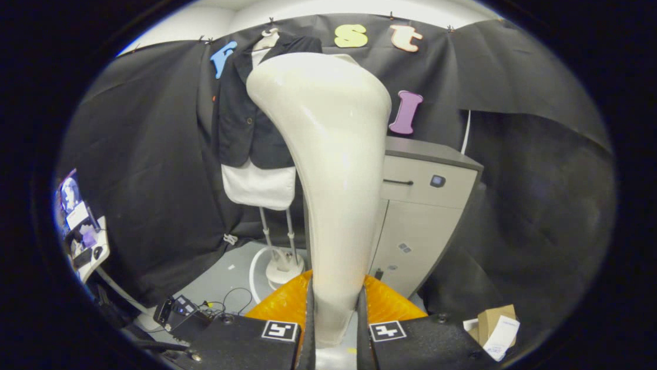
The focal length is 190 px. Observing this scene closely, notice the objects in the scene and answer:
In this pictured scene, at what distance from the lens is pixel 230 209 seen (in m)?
1.572

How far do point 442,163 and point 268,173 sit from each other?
1.928ft

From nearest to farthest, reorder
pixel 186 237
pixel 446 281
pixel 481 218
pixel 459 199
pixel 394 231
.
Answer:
1. pixel 459 199
2. pixel 394 231
3. pixel 481 218
4. pixel 446 281
5. pixel 186 237

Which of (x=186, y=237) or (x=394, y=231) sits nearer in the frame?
(x=394, y=231)

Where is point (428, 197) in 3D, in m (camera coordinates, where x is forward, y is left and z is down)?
(0.530, -0.308, 0.040)

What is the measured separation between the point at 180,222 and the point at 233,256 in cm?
61.9

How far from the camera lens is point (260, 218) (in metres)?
1.654

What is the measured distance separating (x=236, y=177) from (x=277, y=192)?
19.4 centimetres

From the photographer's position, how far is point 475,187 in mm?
464

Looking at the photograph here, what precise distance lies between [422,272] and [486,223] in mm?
423

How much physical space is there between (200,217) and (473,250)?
1954 millimetres

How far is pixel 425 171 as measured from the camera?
1.637ft

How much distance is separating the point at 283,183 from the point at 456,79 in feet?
3.744

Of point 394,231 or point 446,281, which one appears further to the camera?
point 446,281

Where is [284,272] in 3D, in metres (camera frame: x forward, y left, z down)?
(1.098, 0.302, 0.653)

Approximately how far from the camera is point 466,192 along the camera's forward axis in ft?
1.578

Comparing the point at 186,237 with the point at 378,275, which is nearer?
the point at 378,275

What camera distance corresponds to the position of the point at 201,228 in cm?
132.5

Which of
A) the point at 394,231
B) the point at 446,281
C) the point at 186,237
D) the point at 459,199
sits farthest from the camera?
the point at 186,237

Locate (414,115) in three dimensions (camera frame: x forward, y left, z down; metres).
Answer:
(0.988, -0.509, -0.492)

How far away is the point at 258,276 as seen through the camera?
4.150ft

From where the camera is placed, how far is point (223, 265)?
4.394ft

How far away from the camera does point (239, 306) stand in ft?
3.114
